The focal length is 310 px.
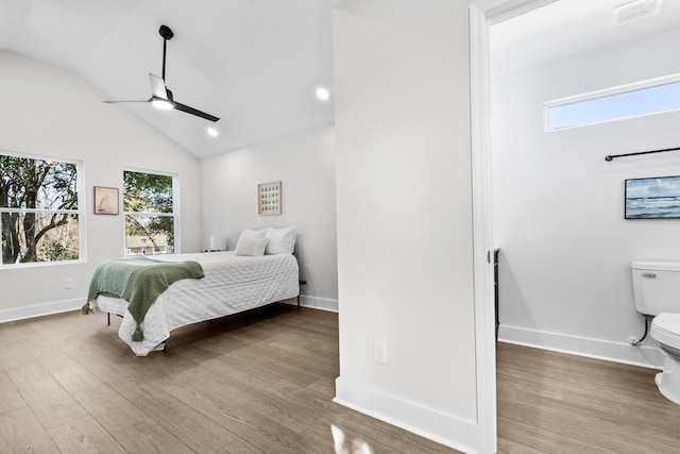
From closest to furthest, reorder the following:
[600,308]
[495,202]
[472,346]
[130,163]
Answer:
[472,346] → [600,308] → [495,202] → [130,163]

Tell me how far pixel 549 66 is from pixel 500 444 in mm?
2855

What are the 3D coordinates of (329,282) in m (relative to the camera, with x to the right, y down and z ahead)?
(-0.13, 0.73, 4.16)

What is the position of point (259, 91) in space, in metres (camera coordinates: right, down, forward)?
(-0.98, -1.65, 3.85)

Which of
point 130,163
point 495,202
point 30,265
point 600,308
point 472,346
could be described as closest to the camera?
point 472,346

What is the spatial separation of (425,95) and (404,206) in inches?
23.0

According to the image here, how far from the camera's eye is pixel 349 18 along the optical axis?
1.90 metres

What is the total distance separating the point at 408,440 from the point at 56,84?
565 centimetres

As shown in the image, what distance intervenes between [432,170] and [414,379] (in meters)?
1.10

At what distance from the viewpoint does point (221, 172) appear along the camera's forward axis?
5.46m

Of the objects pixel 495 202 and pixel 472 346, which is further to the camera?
pixel 495 202

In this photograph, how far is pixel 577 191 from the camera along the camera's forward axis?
2.57 meters

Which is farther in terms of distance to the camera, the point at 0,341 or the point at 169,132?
the point at 169,132

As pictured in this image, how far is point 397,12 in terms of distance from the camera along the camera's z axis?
171 centimetres

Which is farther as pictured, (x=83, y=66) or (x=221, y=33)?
(x=83, y=66)

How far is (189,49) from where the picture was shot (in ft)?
11.2

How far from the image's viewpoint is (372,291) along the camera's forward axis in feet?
6.02

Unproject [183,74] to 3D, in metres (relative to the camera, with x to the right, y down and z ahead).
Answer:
(-1.91, -1.85, 3.84)

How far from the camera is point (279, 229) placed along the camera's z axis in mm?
4562

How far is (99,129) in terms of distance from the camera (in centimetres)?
452

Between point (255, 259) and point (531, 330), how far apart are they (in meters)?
2.88

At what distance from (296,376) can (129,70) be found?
4233 millimetres

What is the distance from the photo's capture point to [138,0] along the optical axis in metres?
3.04
